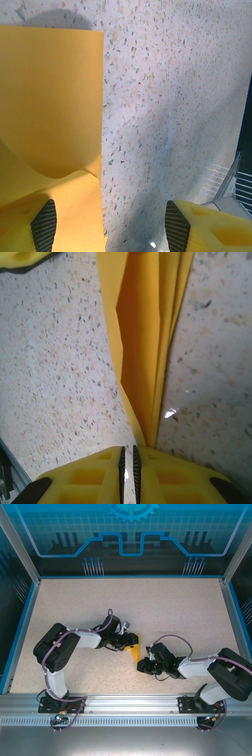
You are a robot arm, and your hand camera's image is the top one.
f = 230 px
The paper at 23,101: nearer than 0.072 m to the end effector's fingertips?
yep
